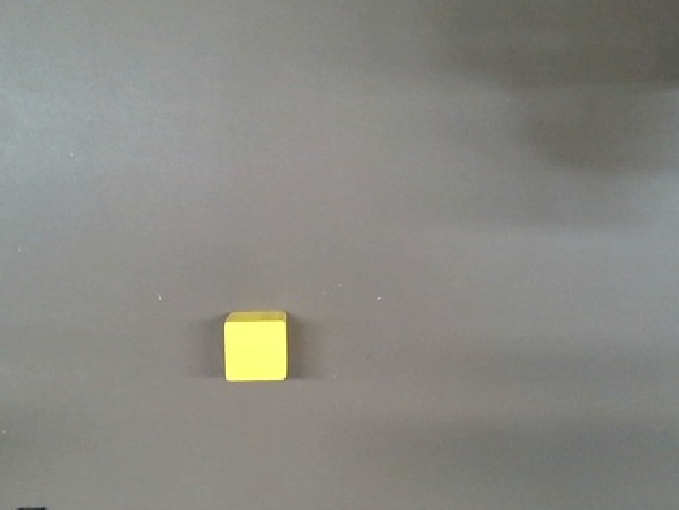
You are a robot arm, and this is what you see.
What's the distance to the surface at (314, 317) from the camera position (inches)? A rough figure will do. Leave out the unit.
22
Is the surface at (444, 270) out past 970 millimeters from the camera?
No.
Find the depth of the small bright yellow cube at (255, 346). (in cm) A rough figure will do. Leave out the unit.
50
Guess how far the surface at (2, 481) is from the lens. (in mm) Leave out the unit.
550
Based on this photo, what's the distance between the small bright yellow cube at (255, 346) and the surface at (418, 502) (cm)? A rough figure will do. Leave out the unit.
22
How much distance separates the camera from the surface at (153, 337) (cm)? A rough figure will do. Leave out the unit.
55
